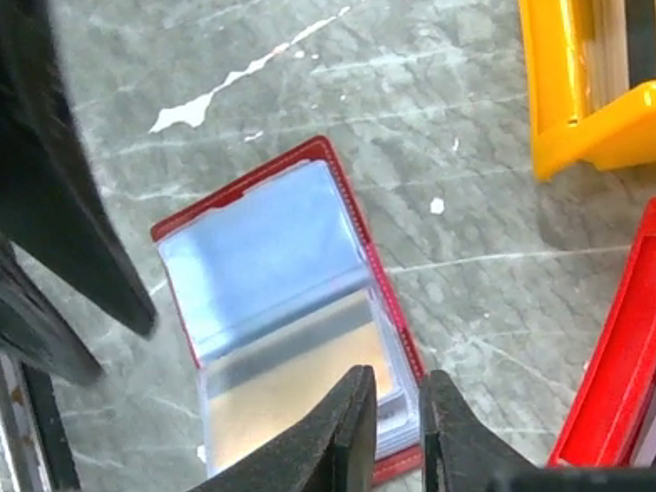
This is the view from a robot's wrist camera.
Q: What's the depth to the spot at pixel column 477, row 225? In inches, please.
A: 11.4
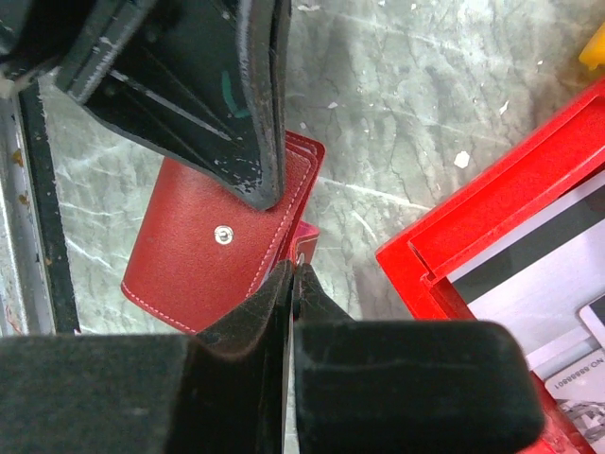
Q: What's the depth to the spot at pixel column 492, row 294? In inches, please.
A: 6.8
